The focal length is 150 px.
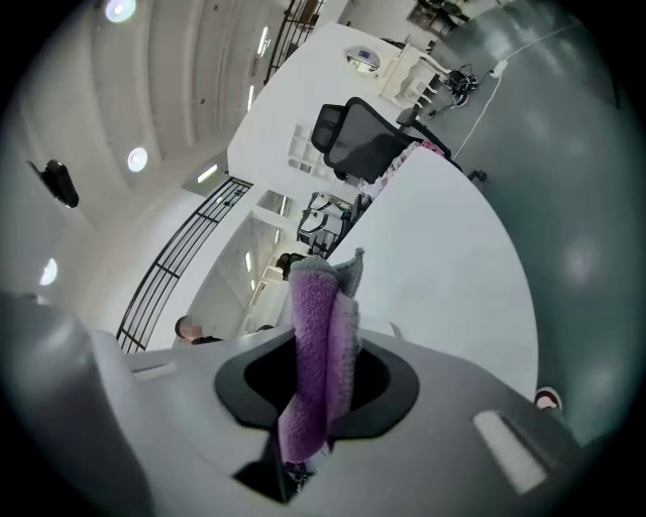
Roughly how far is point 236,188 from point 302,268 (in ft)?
16.684

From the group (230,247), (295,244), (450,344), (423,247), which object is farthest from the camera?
(295,244)

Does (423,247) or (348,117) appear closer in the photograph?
(423,247)

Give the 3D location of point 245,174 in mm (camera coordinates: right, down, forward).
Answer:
(-2099, -2186, 3776)

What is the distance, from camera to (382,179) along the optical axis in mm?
926

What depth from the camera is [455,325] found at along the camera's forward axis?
0.121 meters

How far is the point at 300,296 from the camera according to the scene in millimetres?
80

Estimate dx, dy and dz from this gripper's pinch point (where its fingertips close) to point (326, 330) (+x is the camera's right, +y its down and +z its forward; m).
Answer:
(0.010, -0.011, -0.030)

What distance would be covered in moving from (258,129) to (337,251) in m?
3.586

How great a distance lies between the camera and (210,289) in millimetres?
3088

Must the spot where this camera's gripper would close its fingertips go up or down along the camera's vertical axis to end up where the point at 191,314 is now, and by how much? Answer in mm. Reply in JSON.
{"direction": "down", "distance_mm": 1174}

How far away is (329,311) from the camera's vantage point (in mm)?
79

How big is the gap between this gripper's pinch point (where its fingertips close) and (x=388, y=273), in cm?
23.2

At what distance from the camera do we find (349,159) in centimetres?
99.1

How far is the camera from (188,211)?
3.224m

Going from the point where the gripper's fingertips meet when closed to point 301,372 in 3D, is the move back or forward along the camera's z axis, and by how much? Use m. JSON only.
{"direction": "back", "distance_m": 0.033}

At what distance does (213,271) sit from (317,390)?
3583mm

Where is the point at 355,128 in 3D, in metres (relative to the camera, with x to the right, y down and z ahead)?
(0.233, -0.813, 0.834)

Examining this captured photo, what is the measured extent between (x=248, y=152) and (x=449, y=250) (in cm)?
434.6

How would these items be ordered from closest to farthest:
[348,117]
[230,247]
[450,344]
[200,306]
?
[450,344], [348,117], [200,306], [230,247]

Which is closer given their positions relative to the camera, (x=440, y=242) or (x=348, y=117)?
(x=440, y=242)

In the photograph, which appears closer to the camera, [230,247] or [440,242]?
[440,242]

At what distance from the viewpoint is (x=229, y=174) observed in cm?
389.3

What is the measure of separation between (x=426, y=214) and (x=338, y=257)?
0.465 m

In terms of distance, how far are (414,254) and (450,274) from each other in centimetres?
8.3

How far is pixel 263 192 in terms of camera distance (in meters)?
4.029

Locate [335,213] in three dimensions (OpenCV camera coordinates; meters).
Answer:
(0.341, -0.872, 3.396)
